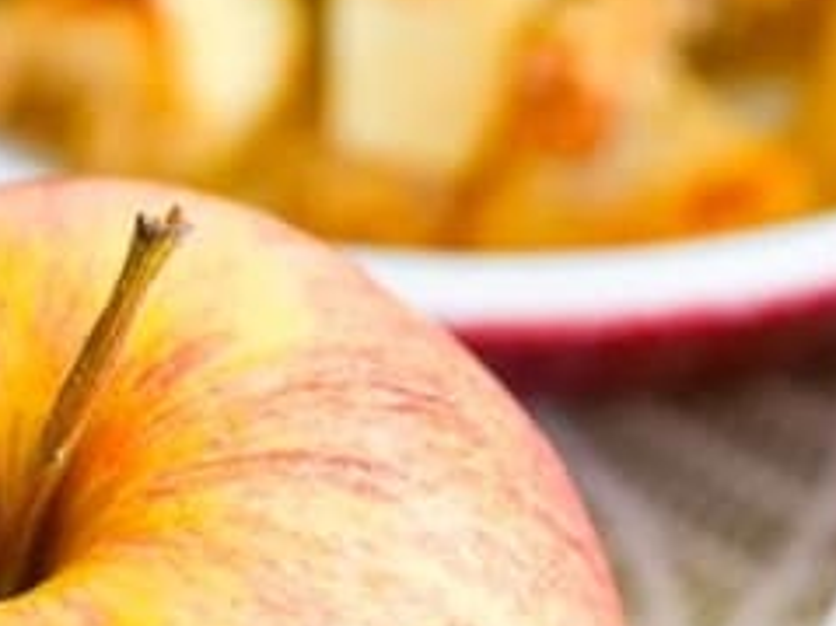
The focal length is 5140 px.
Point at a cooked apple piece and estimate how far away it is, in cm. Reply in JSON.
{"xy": [645, 176], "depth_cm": 41.2}
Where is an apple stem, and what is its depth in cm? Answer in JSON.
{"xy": [85, 393], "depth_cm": 31.9}
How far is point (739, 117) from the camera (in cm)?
42.1
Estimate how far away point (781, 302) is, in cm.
39.2
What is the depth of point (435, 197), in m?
0.413
